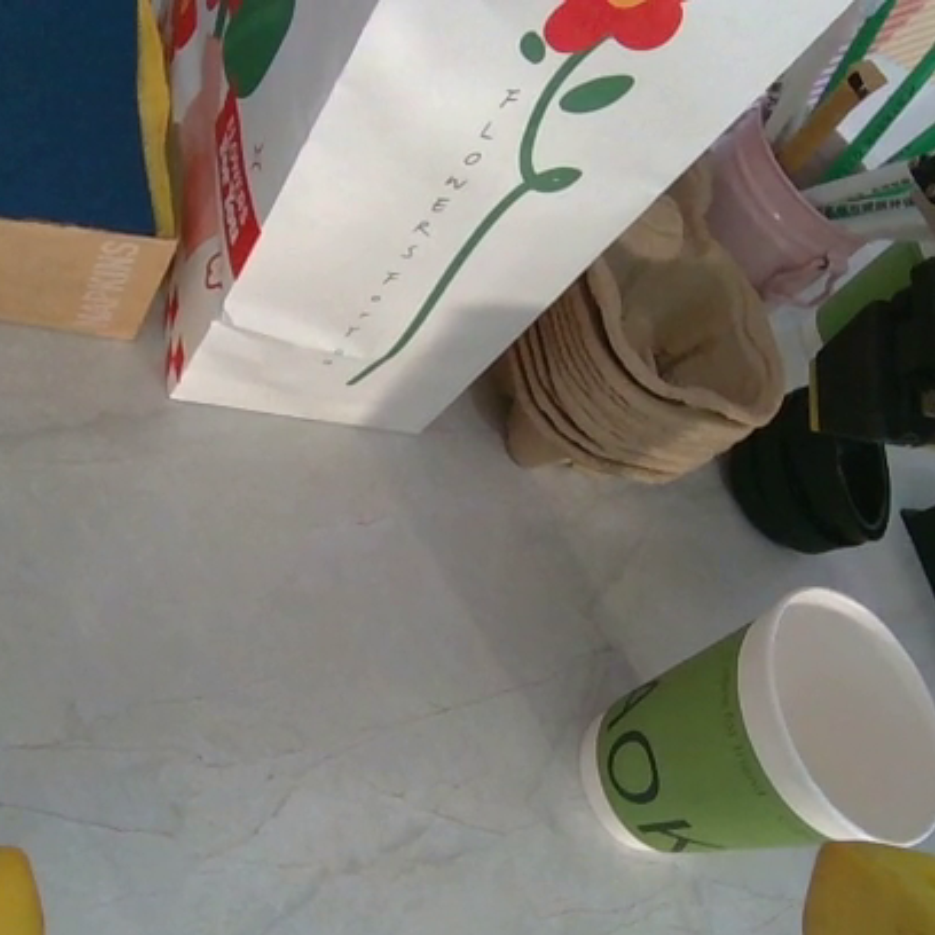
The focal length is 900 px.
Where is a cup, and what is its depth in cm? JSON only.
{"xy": [729, 766], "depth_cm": 29.1}
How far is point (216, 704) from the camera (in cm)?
30.2
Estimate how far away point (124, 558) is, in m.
0.31
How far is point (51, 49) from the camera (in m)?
0.34
